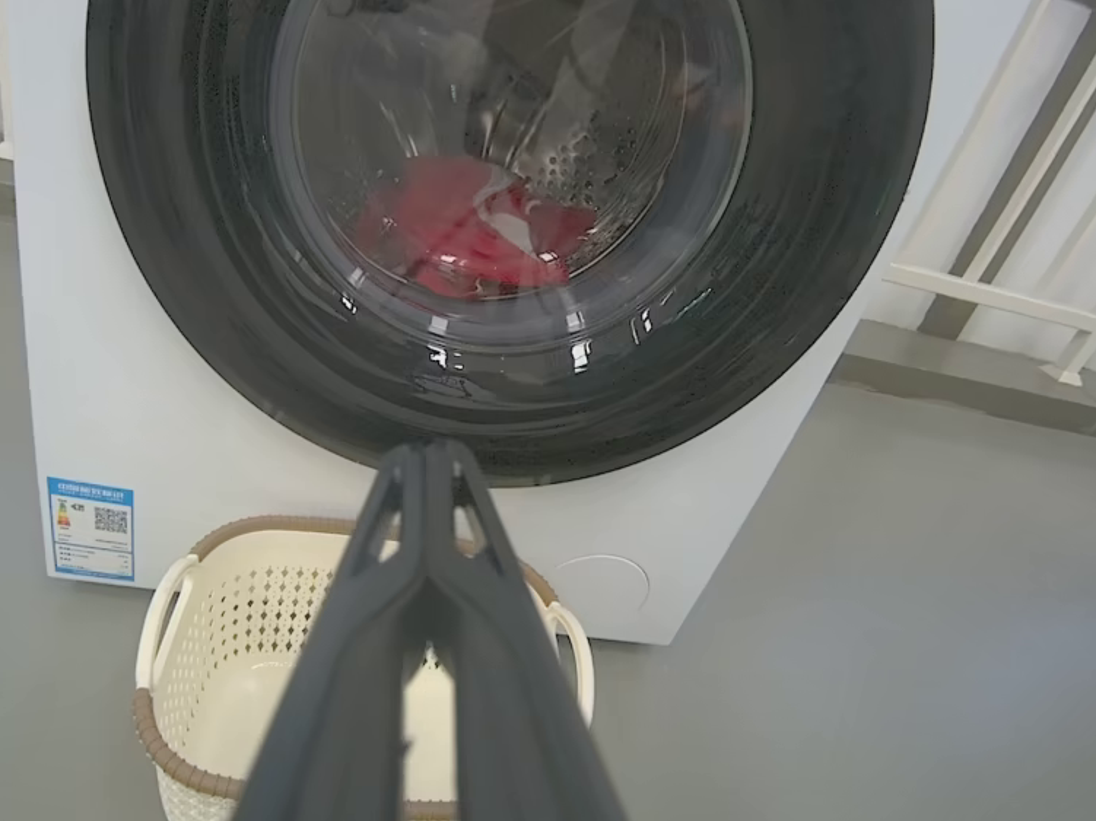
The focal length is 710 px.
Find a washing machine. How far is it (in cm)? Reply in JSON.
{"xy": [498, 96], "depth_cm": 45.6}
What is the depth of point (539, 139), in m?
0.472
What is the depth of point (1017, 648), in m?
0.783
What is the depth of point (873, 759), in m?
0.616
